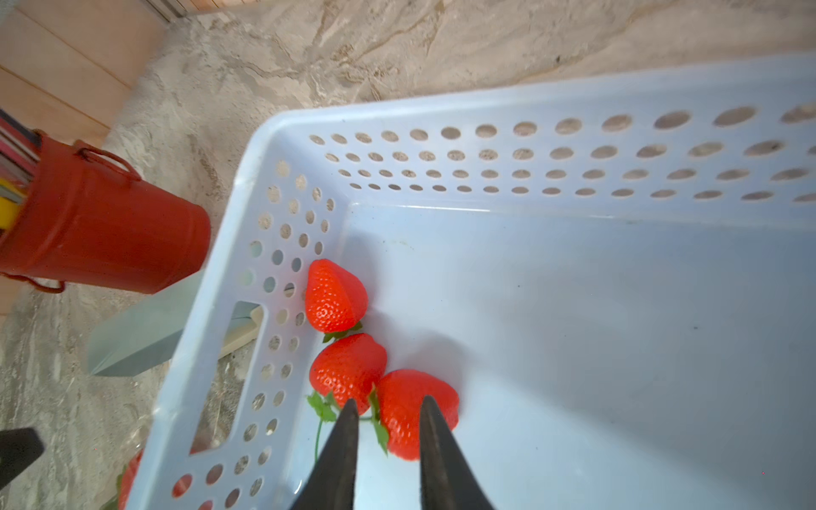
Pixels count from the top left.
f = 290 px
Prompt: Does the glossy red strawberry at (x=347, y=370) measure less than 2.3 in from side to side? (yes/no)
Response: yes

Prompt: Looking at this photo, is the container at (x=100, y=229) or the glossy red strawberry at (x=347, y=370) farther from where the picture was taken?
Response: the container

